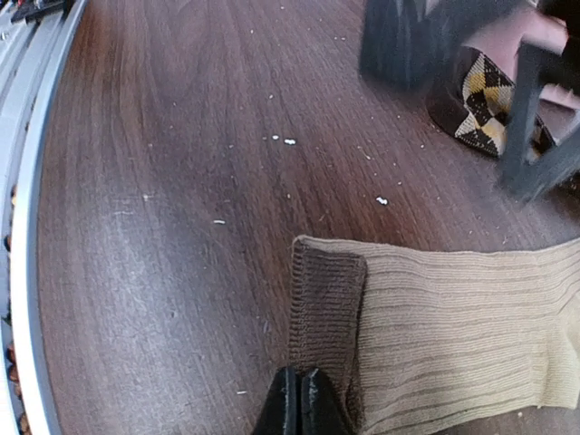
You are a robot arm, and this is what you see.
Q1. Given that the tan ribbed knit sock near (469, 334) won't move, must the brown knit cuff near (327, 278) go left or right to reach it?
A1. Right

Q2. Should the gripper go up or down in the frame to approach the brown knit cuff?
A2. Up

Q3. Quick check: if the gripper pushes 40 mm straight ahead, do the fingertips stop short of the tan ribbed knit sock? Return a boolean.
A3. False

